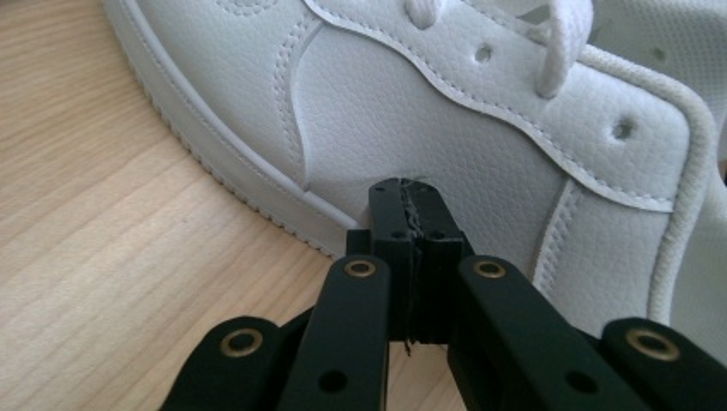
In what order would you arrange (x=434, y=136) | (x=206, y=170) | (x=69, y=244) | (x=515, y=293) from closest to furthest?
(x=515, y=293), (x=434, y=136), (x=69, y=244), (x=206, y=170)

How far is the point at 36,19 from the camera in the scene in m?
0.127

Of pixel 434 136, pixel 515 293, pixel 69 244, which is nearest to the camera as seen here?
pixel 515 293

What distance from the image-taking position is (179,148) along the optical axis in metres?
0.132

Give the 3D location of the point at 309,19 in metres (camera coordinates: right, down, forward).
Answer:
(-0.013, -0.046, 0.091)

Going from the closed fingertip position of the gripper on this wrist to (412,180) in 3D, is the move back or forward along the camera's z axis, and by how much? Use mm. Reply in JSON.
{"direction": "back", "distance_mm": 22}

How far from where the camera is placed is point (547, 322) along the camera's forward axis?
2.23 inches

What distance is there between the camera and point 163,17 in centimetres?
10.4

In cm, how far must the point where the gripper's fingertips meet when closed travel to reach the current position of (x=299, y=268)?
4.6

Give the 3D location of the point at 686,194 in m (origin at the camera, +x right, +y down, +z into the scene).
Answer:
(0.062, -0.002, 0.071)

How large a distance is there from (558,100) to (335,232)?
6.8 centimetres

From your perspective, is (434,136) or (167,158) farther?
(167,158)

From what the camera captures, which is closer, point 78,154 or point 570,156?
point 570,156

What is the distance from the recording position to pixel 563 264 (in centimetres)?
8.5

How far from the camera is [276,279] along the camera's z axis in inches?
5.14

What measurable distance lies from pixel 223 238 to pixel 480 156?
0.090 m

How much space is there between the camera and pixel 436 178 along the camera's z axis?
8.9cm

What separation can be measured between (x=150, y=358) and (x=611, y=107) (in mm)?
134

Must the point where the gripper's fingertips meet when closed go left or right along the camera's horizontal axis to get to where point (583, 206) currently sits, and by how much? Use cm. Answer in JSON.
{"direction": "right", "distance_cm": 3.6}

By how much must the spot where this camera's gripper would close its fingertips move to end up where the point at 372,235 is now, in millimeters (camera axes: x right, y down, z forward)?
(-8, 4, -38)

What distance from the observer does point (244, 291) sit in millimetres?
125

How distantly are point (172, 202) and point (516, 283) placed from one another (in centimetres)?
11.0

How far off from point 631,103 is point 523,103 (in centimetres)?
1.9

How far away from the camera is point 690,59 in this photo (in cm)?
9.1

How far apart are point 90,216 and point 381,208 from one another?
0.096 m

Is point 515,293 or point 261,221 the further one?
point 261,221

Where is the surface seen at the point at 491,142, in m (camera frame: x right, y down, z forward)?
(0.028, -0.014, 0.082)
